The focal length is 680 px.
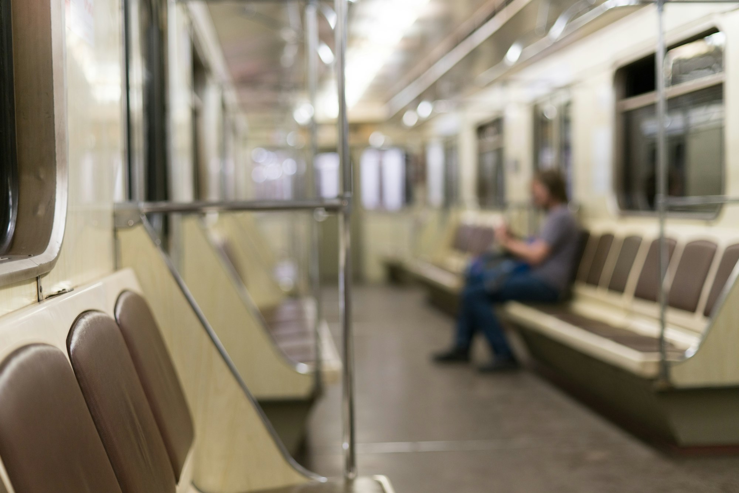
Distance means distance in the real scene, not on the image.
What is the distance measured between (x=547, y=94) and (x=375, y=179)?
20.1 ft

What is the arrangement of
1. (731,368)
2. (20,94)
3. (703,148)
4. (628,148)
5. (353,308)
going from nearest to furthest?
(20,94) → (731,368) → (703,148) → (628,148) → (353,308)

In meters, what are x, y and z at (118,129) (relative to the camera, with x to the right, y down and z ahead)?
(-0.74, -0.35, 2.01)

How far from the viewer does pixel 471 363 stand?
5492 millimetres

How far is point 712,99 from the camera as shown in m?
3.67

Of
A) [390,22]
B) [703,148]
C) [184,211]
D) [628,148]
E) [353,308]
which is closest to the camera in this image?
[184,211]

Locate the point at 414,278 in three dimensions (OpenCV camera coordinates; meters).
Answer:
(0.64, 0.46, 9.81)

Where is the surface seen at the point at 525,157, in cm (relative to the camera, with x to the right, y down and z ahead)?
(167, -95, 730)

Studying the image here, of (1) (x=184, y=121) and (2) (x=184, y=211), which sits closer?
(2) (x=184, y=211)

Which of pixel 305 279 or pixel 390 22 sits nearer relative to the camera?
pixel 390 22

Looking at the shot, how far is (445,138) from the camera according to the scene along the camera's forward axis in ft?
35.1

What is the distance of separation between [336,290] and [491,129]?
4.09 meters

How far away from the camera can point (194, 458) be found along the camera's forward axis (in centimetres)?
184

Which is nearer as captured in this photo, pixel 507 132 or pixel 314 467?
pixel 314 467

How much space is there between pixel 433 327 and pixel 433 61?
3.52 metres

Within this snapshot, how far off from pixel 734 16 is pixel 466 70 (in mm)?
3974

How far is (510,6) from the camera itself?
5137mm

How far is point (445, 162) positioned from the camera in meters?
10.8

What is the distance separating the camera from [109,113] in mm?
1889

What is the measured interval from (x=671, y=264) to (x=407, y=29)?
407cm

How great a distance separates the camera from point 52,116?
4.41 feet

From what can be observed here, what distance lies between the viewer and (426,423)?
3.90 m

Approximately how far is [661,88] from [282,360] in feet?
7.29
